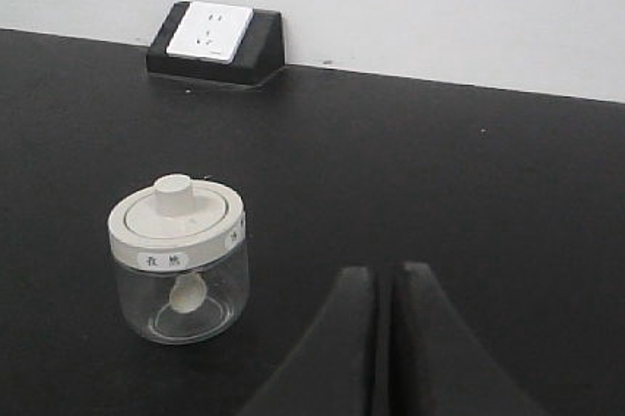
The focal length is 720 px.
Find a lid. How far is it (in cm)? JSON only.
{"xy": [181, 224], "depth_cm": 42.7}
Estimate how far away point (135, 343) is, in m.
0.457
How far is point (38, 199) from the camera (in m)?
0.615
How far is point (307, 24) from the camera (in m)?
0.898
